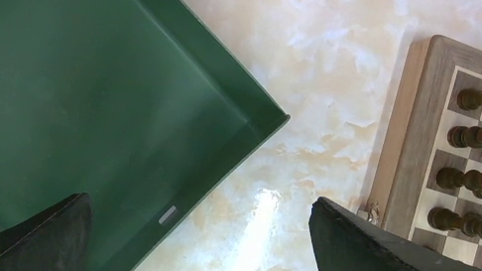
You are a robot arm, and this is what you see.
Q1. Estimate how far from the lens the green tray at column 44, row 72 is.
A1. 0.257 m

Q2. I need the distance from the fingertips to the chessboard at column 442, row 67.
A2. 0.246 m

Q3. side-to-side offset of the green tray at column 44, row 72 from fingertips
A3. 0.103 m left

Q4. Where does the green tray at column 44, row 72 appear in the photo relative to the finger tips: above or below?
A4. above

